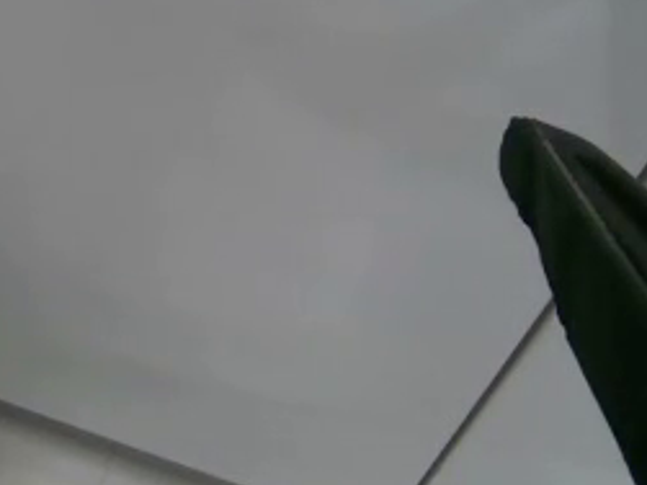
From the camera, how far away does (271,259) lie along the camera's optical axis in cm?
40.6

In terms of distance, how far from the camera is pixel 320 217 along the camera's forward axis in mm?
374

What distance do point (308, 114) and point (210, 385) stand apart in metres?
0.26

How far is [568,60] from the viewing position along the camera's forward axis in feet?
0.93

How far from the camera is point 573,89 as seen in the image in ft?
0.96

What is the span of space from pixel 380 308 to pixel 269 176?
0.10 metres

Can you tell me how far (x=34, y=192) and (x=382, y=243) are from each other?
0.17 metres

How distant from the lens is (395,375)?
18.40 inches

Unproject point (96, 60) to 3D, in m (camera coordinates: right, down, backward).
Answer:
(-0.089, -0.072, -0.319)

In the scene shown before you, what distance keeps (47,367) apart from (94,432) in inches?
4.04

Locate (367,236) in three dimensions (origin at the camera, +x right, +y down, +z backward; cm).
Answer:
(1.7, -0.4, -37.7)

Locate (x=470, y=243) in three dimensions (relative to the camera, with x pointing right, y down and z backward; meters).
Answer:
(0.057, -0.001, -0.369)

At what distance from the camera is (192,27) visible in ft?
0.98

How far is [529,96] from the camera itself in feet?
0.98

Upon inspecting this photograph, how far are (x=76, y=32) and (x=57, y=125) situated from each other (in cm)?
6.0

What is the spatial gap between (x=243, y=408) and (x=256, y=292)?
13.8 cm

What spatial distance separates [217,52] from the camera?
1.000 feet

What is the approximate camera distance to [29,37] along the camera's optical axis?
315 mm
